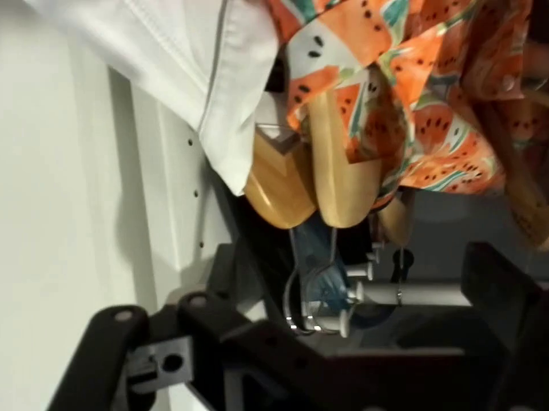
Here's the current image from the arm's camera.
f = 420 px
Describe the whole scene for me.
The camera looks into what seems to be a white wardrobe, where clothes hang on wooden hangers from a light-coloured rail. A white garment and a brightly patterned one are near the top of the image. Dark gripper parts show along the bottom.
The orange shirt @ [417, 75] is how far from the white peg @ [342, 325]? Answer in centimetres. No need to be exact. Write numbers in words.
nineteen centimetres
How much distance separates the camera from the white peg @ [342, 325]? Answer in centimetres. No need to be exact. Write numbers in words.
thirty-three centimetres
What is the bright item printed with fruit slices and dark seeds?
A patterned piece of clothing
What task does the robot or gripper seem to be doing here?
It seems to be handling clothes on hangers in a wardrobe.
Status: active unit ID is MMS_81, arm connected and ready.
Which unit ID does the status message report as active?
MMS_81
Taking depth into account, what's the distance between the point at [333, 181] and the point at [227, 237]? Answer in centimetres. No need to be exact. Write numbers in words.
eight centimetres
